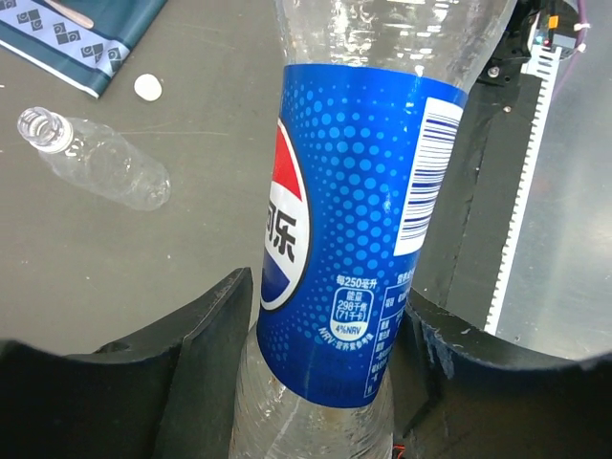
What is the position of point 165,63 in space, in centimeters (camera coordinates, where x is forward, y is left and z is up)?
(50.4, 19.7, 22.6)

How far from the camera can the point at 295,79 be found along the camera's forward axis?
0.080 metres

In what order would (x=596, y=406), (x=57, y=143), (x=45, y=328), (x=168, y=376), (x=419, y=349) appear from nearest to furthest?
(x=596, y=406)
(x=168, y=376)
(x=419, y=349)
(x=57, y=143)
(x=45, y=328)

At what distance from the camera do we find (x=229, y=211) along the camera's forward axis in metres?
0.480

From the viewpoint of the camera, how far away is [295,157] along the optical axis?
8.3cm

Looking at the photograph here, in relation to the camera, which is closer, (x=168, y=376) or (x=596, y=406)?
(x=596, y=406)

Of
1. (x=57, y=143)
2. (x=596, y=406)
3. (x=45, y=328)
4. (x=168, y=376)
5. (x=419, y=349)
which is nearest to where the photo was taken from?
(x=596, y=406)

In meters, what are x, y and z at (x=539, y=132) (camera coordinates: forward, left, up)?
(0.481, -0.298, 0.127)

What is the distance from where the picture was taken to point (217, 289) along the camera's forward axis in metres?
0.118

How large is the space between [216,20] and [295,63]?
0.515 metres

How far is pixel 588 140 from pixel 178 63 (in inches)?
21.76

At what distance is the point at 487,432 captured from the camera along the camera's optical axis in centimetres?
6.1

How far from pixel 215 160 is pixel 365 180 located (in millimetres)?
440

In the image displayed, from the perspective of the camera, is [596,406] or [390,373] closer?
[596,406]

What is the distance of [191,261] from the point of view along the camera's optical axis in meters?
0.473

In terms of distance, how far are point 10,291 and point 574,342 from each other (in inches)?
27.79

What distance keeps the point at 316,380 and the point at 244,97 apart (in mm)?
468

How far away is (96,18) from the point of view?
51.0 centimetres

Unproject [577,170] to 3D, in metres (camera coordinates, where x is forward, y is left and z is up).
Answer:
(0.475, -0.343, 0.076)

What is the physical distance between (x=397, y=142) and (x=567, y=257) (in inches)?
19.45

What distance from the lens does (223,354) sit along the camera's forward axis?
101mm

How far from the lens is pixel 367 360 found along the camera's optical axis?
0.090m

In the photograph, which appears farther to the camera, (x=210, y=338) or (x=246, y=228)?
(x=246, y=228)
